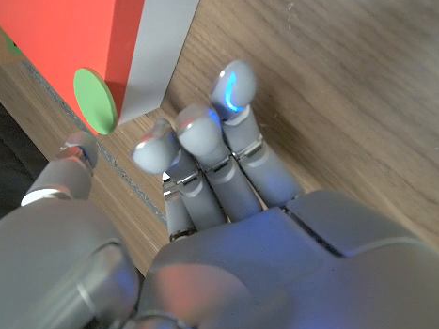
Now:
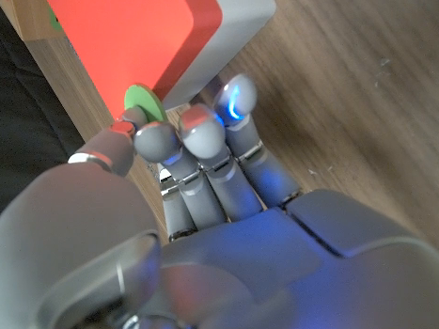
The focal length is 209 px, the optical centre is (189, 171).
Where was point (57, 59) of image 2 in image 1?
[22, 92]
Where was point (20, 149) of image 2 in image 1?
out of view
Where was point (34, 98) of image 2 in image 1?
[1, 138]
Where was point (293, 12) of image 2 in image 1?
out of view
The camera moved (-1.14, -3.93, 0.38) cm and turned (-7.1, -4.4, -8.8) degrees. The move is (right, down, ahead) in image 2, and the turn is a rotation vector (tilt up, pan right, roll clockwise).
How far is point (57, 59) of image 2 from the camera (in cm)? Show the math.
Match in image 1: (22, 92)
Lens distortion: small, but non-square pixels can throw off triangulation
Depth ≈ 39.0 cm
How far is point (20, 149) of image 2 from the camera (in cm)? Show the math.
Match in image 1: out of view, so can't triangulate
Depth ≈ 52.3 cm
